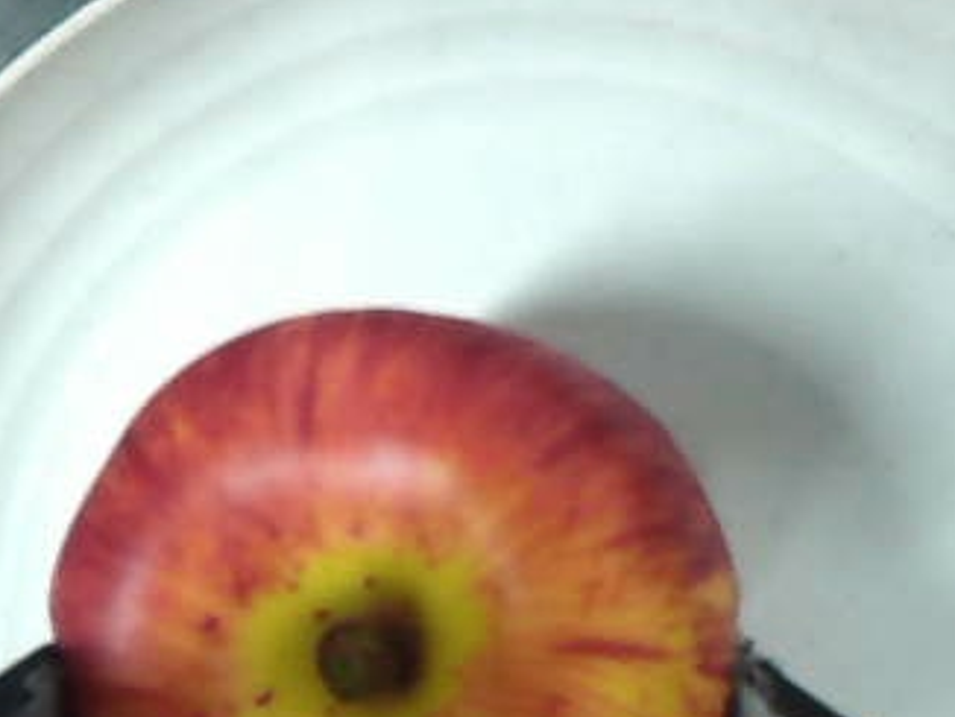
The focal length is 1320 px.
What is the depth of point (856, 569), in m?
0.164
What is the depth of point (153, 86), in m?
0.176
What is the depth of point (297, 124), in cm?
18.0
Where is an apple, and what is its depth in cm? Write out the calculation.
Position in the image: (396, 604)
Edges: (73, 702), (736, 629)
Size in pixels = √((736 - 73)² + (702 - 629)²) = 667 px
Real size ≈ 6.0 cm
Distance = focal length · real size / size in pixels = 1320 · 6.0 / 667 = 11.9 cm
